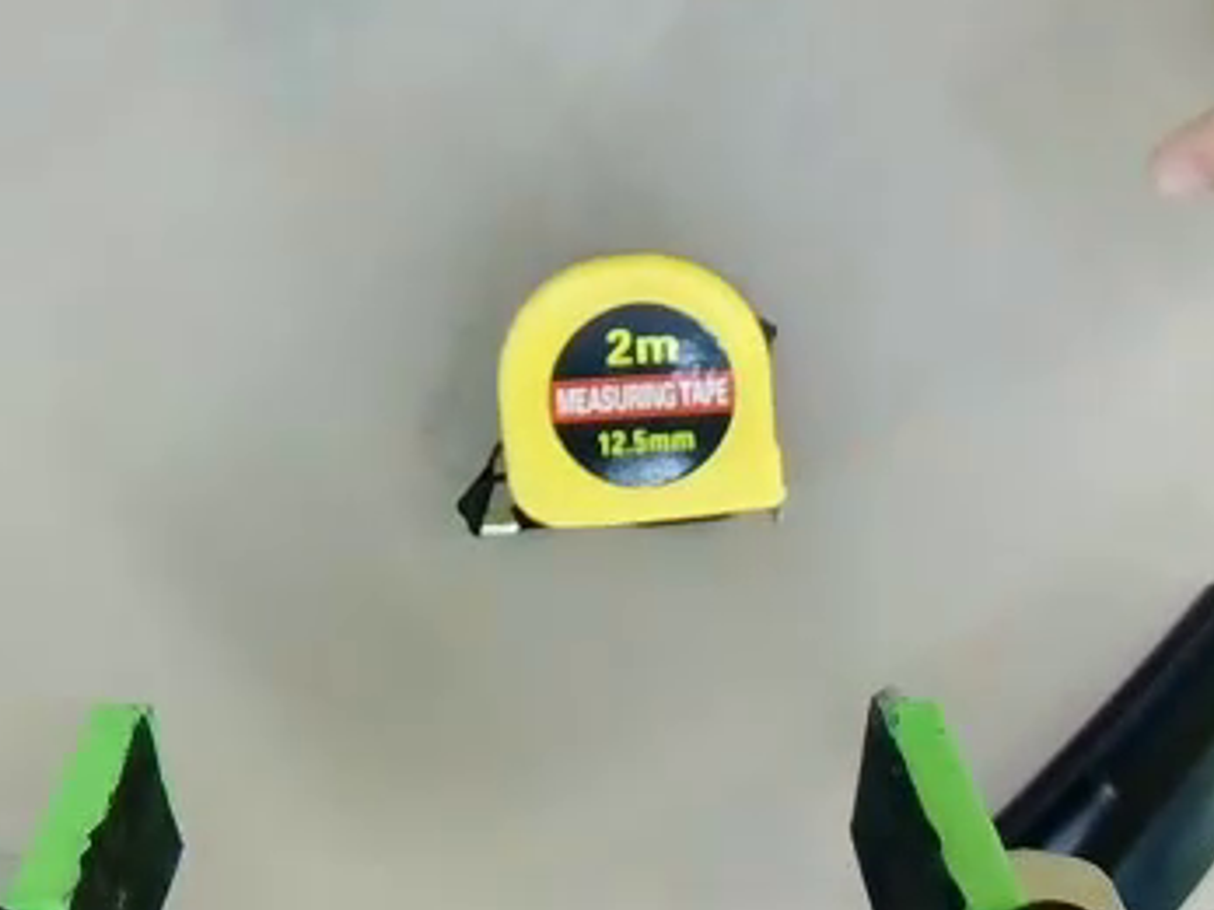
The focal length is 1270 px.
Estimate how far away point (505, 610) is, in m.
0.295
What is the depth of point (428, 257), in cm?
28.3
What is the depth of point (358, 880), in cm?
30.6
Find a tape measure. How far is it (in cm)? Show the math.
Pixel: (631, 372)
Endpoints: (502, 399), (770, 382)
Apparent size = √((770 − 502)² + (399 − 382)²) = 269 px
Actual size ≈ 5.7 cm
Distance from the camera = focal length × actual size ÷ apparent size = 1270 × 5.7 ÷ 269 = 26.9 cm
